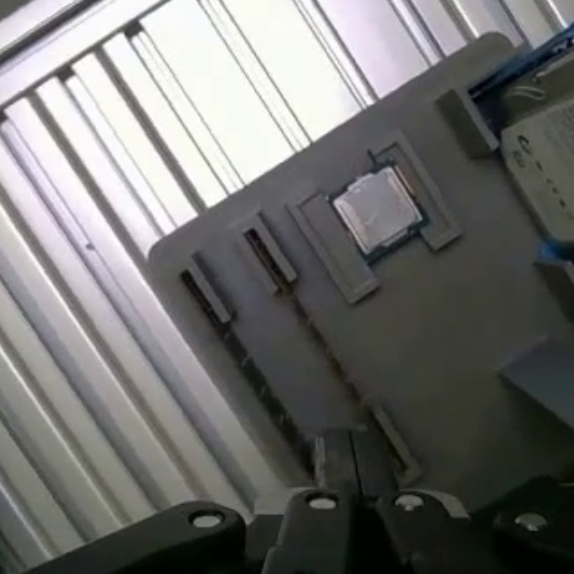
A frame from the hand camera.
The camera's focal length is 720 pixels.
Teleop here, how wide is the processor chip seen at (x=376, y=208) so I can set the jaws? It's about 3.3 centimetres across.
